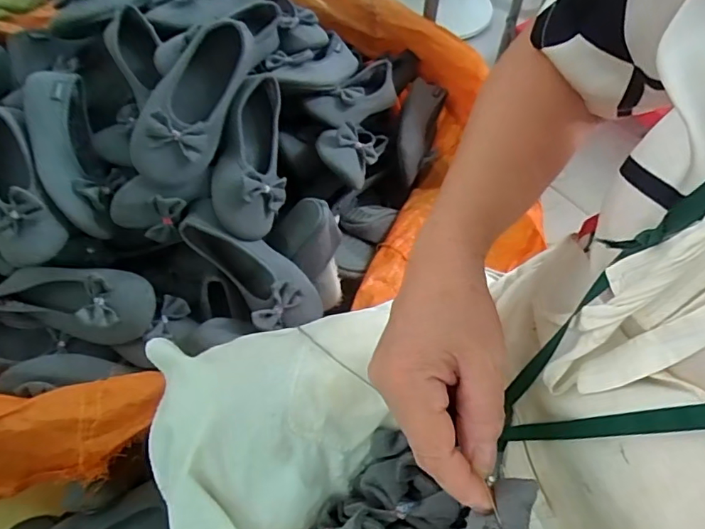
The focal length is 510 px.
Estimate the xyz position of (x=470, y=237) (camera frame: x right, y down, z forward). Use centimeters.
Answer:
(6.6, -1.5, 28.5)

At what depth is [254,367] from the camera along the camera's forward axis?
15.57 inches

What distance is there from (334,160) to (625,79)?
1.680ft

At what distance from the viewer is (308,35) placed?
872 millimetres

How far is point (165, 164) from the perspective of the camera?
2.134 ft

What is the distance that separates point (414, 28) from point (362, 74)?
16.9 cm

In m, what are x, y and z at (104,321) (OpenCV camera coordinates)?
(-0.327, 0.074, 0.670)

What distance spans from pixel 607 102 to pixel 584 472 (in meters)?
0.224

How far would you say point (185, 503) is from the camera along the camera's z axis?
376 mm

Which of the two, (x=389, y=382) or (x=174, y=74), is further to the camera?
(x=174, y=74)

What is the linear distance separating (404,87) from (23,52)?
69.9 centimetres

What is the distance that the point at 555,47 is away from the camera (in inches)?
12.44

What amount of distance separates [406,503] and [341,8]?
107.4 cm

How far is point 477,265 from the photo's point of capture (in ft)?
0.924

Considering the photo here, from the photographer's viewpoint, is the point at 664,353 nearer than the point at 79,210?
Yes

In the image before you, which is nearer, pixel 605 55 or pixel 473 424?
pixel 473 424

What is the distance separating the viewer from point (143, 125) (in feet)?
2.095

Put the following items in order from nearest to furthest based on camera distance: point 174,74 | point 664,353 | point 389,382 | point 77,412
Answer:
1. point 664,353
2. point 389,382
3. point 77,412
4. point 174,74

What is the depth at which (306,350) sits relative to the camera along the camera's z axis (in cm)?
40.8

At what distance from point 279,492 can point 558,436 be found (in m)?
0.215

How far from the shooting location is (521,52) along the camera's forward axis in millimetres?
345

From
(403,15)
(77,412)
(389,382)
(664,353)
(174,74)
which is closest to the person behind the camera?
(664,353)

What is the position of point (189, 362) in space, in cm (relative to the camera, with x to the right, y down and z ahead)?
(-12.9, 7.7, 40.1)
